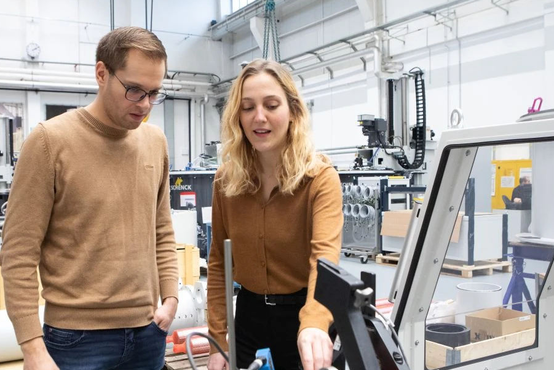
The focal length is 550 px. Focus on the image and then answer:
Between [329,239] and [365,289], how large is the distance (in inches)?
18.0

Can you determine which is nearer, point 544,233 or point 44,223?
point 44,223

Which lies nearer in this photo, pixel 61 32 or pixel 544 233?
pixel 544 233

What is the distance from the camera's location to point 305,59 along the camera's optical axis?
39.8 feet

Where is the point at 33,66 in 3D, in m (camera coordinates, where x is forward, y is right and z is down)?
(12.35, -5.53, -2.69)

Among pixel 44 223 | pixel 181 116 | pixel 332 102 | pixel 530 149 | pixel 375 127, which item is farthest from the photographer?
pixel 181 116

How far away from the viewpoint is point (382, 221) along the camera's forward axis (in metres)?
7.38

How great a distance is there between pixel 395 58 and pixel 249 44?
206 inches

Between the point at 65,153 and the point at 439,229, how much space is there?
1.09 metres

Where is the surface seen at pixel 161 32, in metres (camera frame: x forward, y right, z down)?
(13.84, -2.91, -3.81)

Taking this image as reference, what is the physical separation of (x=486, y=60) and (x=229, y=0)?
26.8 feet

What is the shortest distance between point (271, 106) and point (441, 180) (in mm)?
534

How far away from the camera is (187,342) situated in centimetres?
104

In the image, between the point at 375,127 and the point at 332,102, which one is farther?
the point at 332,102

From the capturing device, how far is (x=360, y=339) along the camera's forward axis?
0.94 metres

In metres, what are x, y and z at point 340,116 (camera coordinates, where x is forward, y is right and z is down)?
(11.12, 1.28, -1.38)

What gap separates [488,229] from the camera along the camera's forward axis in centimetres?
195

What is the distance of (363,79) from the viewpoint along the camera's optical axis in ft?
34.6

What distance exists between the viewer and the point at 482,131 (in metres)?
1.50

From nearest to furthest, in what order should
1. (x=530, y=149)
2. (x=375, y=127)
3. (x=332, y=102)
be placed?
(x=530, y=149), (x=375, y=127), (x=332, y=102)

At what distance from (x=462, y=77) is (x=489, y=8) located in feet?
3.37

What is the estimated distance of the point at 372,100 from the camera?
1012cm

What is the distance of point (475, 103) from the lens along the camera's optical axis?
27.7 ft
